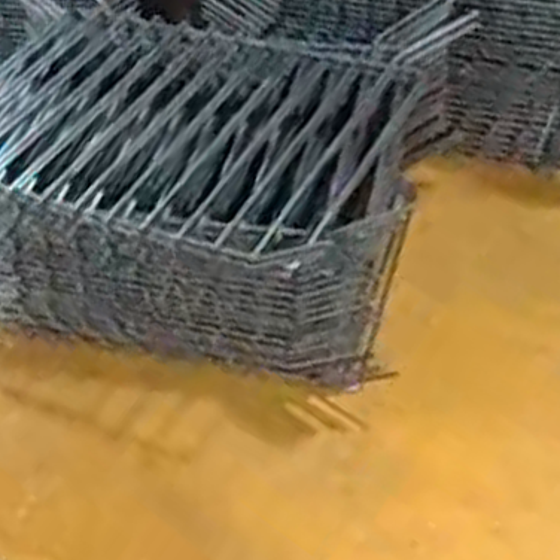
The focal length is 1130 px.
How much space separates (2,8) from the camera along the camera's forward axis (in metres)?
0.876

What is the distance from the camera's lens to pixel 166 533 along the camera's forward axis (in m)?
0.575

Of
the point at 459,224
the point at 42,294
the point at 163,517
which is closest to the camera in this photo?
the point at 163,517

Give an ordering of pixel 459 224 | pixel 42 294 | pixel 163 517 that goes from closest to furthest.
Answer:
pixel 163 517 → pixel 42 294 → pixel 459 224

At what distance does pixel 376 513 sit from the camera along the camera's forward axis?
583mm

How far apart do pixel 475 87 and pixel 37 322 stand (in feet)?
1.081

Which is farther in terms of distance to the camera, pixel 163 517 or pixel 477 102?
pixel 477 102

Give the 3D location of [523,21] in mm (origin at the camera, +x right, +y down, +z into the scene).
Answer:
(154, -163, 718)

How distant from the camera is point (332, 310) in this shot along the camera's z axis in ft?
1.938

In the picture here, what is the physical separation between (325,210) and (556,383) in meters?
0.168

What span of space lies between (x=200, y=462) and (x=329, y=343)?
9.2 centimetres

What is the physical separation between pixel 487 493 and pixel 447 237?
207 mm

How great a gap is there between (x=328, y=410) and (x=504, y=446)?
92 millimetres

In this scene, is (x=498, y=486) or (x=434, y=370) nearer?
(x=498, y=486)

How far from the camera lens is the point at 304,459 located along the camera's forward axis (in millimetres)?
608

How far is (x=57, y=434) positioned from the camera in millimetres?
619

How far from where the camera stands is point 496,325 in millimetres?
685

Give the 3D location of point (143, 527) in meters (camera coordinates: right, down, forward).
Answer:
(-0.069, 0.124, 0.578)

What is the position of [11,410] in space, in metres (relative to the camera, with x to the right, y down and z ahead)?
(-0.151, 0.073, 0.632)

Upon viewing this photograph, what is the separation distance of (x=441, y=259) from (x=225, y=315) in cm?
18.0

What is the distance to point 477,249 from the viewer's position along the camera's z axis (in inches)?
29.15

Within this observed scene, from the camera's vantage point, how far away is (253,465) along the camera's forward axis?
1.981 ft

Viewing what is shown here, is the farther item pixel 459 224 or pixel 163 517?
pixel 459 224
